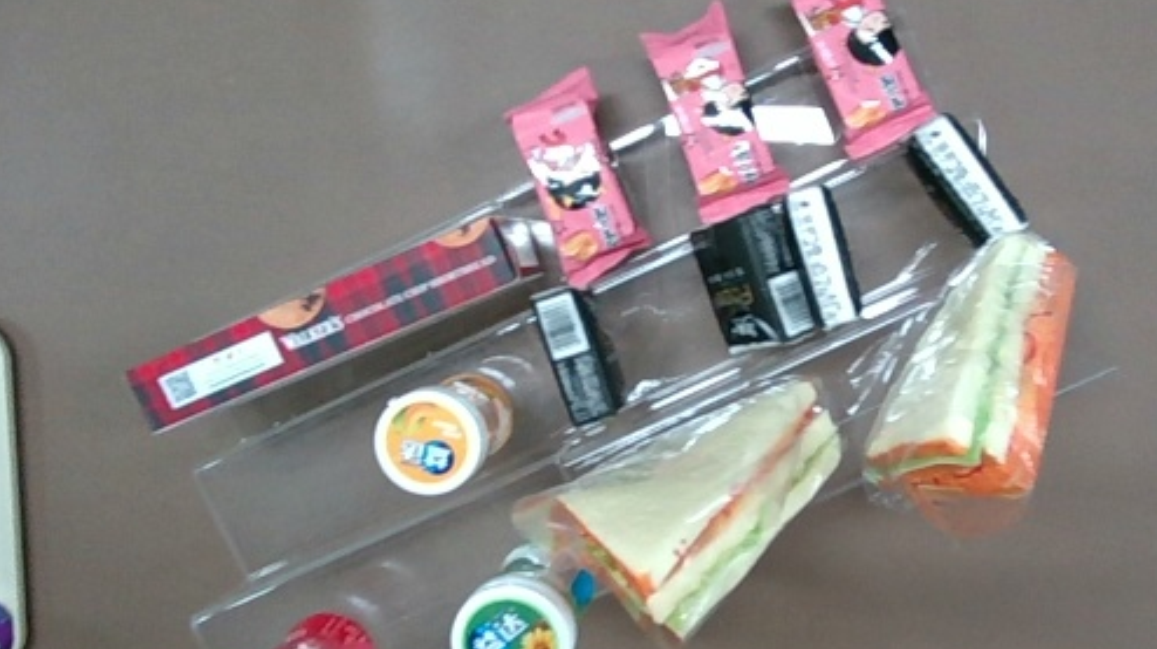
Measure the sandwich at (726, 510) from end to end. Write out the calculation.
Actual size ≈ 13.7 cm
Endpoints: (597, 573), (840, 455)
Size in the image = √((840 − 597)² + (573 − 455)²) = 270 px
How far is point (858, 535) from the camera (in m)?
0.632
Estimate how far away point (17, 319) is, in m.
0.632
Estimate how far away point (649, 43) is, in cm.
54.1
